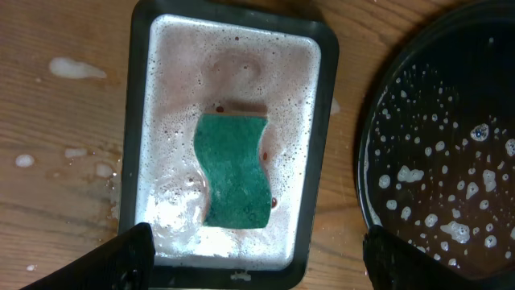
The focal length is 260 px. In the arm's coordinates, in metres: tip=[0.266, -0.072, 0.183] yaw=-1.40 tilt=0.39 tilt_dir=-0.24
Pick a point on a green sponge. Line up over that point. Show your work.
Green sponge: at (228, 134)
Spot straight below the gripper: (232, 163)
Error right in the image ≈ -0.004 m
Error up in the image ≈ 0.028 m
Image right, in the arm's axes = (cos(yaw), sin(yaw)) = (cos(-1.40), sin(-1.40)) = (0.170, -0.985)
Image up, in the arm's axes = (-sin(yaw), cos(yaw)) = (0.985, 0.170)
Move = error right * image right + error up * image up = -0.004 * (0.170, -0.985) + 0.028 * (0.985, 0.170) = (0.027, 0.009) m
Goal = tip + move = (0.266, -0.072) + (0.027, 0.009) = (0.293, -0.063) m
Distance to move = sqrt(0.027^2 + 0.009^2) = 0.028 m
Lined up before the move (within 0.02 m)? 0.028 >= 0.02, so no
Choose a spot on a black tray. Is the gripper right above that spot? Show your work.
Black tray: at (170, 277)
Spot straight below the gripper: (232, 163)
Error right in the image ≈ -0.063 m
Error up in the image ≈ -0.120 m
Image right, in the arm's axes = (cos(yaw), sin(yaw)) = (cos(-1.40), sin(-1.40)) = (0.170, -0.985)
Image up, in the arm's axes = (-sin(yaw), cos(yaw)) = (0.985, 0.170)
Move = error right * image right + error up * image up = -0.063 * (0.170, -0.985) + (-0.120) * (0.985, 0.170) = (-0.129, 0.042) m
Goal = tip + move = (0.266, -0.072) + (-0.129, 0.042) = (0.137, -0.030) m
Distance to move = sqrt((-0.129)^2 + 0.042^2) = 0.136 m
Lined up (within 0.02 m)? 0.136 >= 0.02, so no
